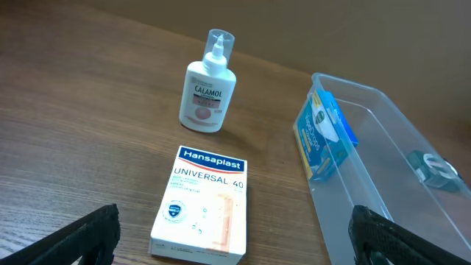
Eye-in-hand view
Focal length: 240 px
(1) Relative to the small Calamol bottle, tell me if the container at pixel (427, 203) is right or left in the image.
Solution: right
(2) Relative to the white Hansaplast box at pixel (199, 234), which way is the container at pixel (427, 203) in the photo: right or left?
Solution: right
(3) Which vertical direction in the image is the white Hansaplast box at pixel (199, 234) from the small Calamol bottle? Answer up or down.
Solution: down
(4) Against the container at pixel (427, 203), is the small Calamol bottle down or up in the picture?
Solution: up
